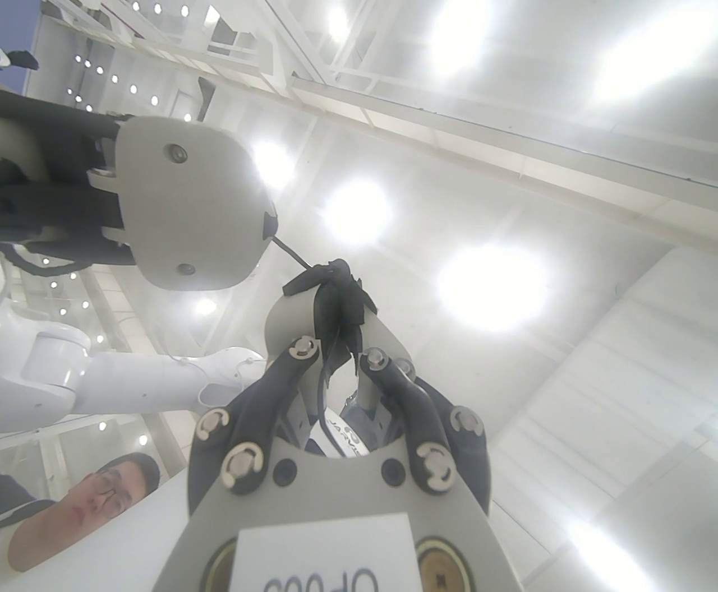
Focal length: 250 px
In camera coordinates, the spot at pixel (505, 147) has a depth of 4.17 m.
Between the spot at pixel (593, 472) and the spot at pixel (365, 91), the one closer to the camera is the spot at pixel (593, 472).
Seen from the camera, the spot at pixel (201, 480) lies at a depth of 0.06 m.
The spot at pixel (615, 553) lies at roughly 3.45 m from the camera.
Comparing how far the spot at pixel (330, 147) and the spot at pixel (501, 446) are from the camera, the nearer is the spot at pixel (501, 446).
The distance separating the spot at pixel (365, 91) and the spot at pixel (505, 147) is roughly 2.99 m.
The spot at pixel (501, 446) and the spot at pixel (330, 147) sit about 6.90 m from each other.
